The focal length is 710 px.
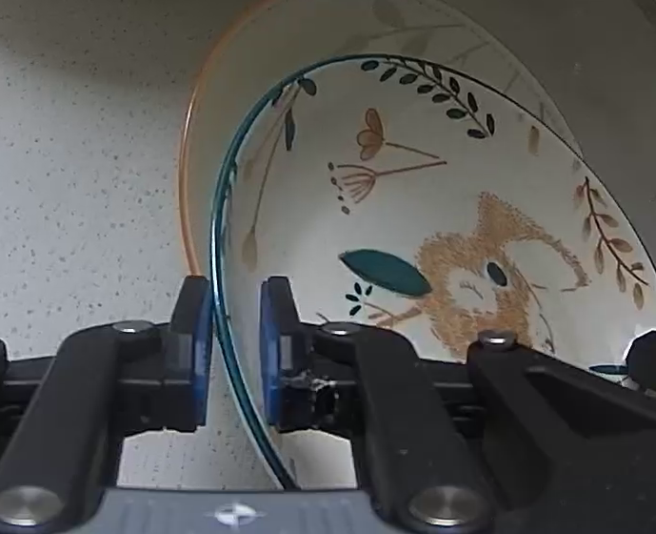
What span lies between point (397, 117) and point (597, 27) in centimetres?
23.8

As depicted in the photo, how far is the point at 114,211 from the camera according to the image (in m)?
0.22

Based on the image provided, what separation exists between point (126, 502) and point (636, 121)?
0.41 m

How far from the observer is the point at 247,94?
211 millimetres

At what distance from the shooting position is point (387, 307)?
22.2 cm

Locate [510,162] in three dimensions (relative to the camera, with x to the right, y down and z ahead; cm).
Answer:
(6.9, -3.7, 26.1)

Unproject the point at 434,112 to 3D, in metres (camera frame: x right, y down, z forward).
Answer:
(0.038, -0.053, 0.247)

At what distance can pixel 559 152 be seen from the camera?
265 millimetres

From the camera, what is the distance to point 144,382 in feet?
0.32

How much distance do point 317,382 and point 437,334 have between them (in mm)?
127

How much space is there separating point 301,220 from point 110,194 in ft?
0.20

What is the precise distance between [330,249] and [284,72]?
5.8 cm

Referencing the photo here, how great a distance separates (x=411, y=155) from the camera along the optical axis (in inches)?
9.61

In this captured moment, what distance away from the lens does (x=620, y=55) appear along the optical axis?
16.15 inches

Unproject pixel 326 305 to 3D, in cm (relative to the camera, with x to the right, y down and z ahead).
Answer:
(0.0, 1.1, 20.9)

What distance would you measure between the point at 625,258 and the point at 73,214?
0.20 meters

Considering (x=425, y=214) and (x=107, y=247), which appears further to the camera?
(x=425, y=214)

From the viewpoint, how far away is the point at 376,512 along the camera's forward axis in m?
0.07

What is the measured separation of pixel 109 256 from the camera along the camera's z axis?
21.4 centimetres
